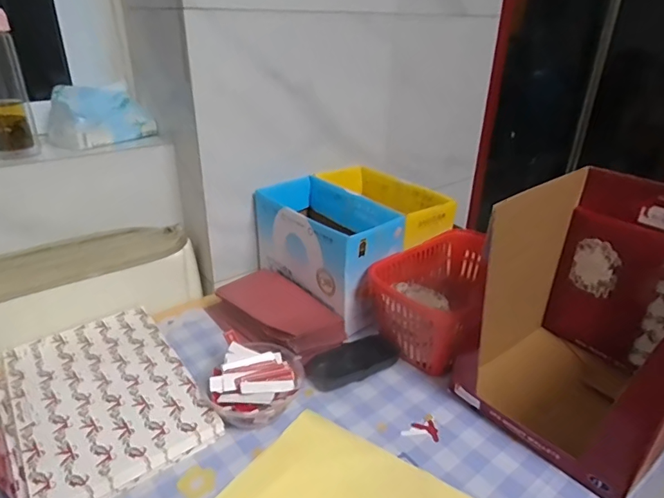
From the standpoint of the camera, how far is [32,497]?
41.2cm

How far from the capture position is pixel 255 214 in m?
0.761

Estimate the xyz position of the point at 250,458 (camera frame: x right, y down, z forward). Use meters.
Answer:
(-0.084, 0.217, 0.485)

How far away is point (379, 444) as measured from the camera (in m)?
0.498

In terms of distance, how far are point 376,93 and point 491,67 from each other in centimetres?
43.7

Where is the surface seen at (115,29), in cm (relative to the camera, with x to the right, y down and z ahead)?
(-34.1, -34.5, 73.8)

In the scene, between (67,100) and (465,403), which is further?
(67,100)

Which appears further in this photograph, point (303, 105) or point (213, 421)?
point (303, 105)

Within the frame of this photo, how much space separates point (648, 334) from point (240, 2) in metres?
0.661

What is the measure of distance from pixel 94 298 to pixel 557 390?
2.069ft

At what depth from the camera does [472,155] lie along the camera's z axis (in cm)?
122.6

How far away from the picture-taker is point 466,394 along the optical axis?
1.769 feet

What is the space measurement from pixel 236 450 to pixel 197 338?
0.209 metres

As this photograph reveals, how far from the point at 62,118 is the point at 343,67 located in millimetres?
429

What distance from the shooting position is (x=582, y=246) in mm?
603

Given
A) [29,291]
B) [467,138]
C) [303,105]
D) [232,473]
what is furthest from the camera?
[467,138]

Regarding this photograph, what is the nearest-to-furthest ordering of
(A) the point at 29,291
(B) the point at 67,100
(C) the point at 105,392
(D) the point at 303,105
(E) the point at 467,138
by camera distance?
(C) the point at 105,392 < (A) the point at 29,291 < (B) the point at 67,100 < (D) the point at 303,105 < (E) the point at 467,138

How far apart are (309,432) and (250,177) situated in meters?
0.408

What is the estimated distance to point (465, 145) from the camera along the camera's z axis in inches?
46.92

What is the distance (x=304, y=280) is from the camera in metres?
0.694

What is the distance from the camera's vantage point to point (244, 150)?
72.0 centimetres

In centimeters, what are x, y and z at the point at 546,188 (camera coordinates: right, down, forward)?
(28.4, -8.0, 62.0)

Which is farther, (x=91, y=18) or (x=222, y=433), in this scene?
(x=91, y=18)
